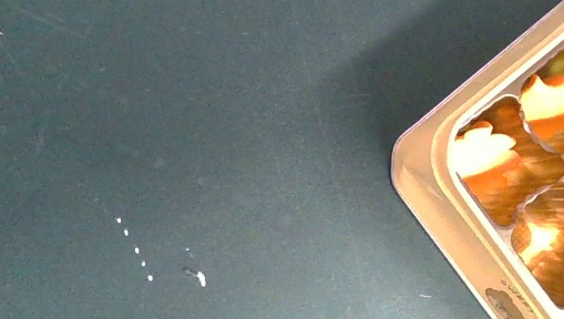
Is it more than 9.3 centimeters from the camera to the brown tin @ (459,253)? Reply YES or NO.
YES

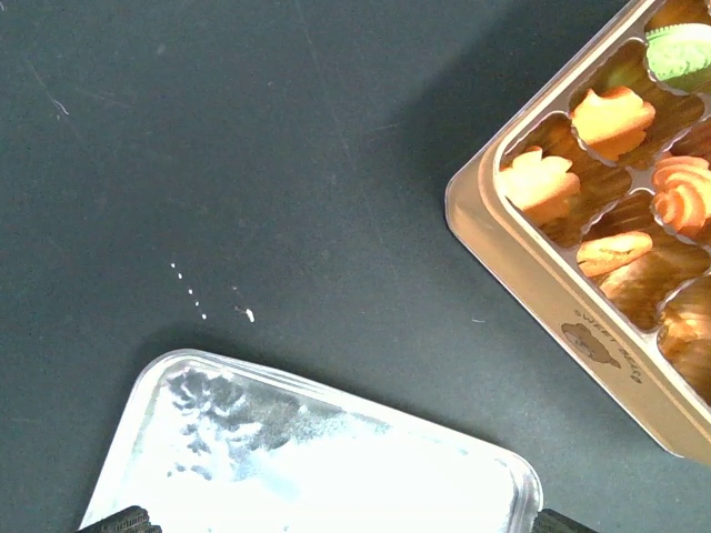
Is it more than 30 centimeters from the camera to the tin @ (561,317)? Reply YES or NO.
NO

